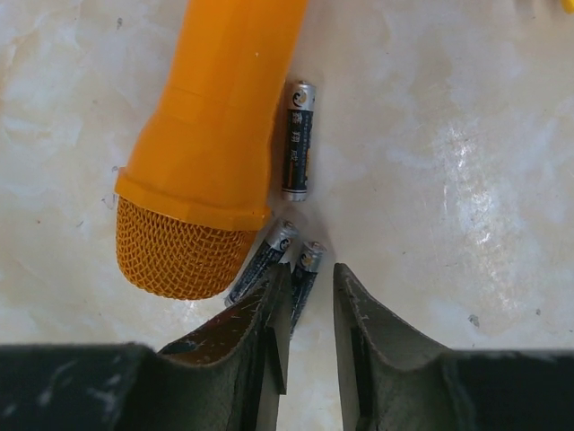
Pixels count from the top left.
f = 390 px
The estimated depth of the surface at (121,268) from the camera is 13 cm.
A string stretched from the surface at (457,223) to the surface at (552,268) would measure 4 cm.
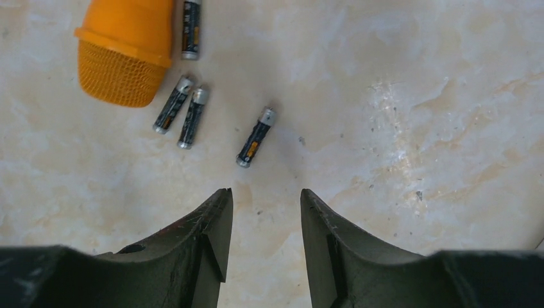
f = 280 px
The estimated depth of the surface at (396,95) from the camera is 17 cm.
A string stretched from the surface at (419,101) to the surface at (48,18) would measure 25 cm.
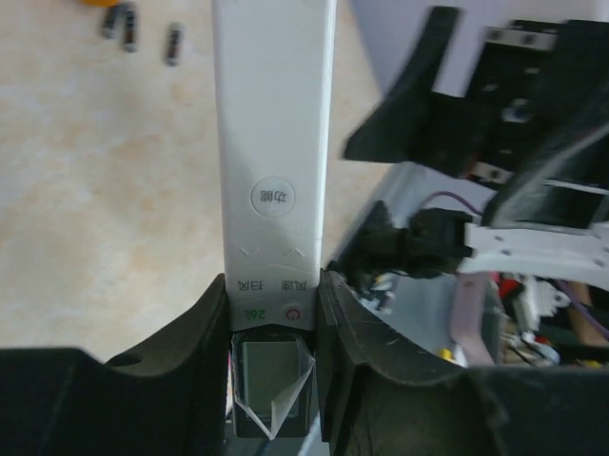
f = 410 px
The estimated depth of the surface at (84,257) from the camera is 30 cm.
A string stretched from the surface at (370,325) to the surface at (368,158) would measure 18 cm.
